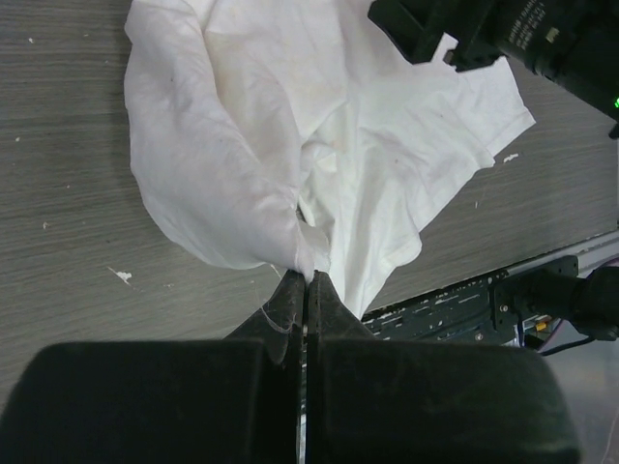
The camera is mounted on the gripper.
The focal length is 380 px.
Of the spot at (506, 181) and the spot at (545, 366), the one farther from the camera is the spot at (506, 181).
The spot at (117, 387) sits 0.032 metres from the camera.
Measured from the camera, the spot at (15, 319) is 0.286 metres away.
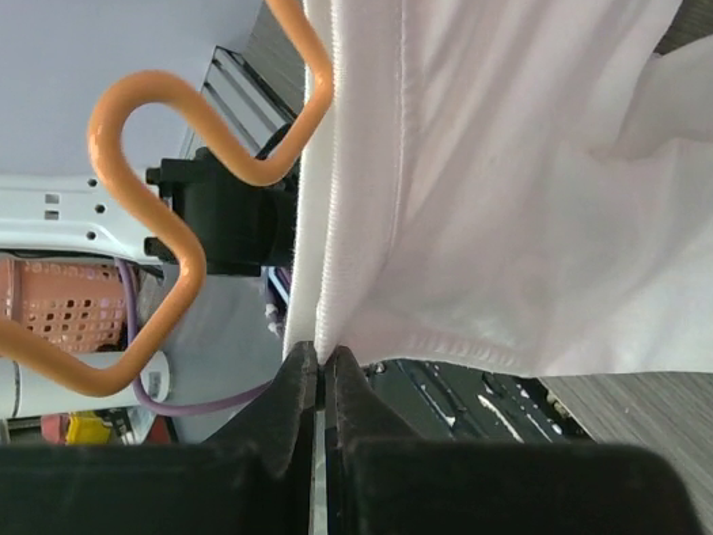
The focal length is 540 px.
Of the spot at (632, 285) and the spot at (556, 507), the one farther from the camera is the spot at (632, 285).
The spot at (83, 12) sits 0.539 metres from the camera.
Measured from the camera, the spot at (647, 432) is 0.268 metres away.
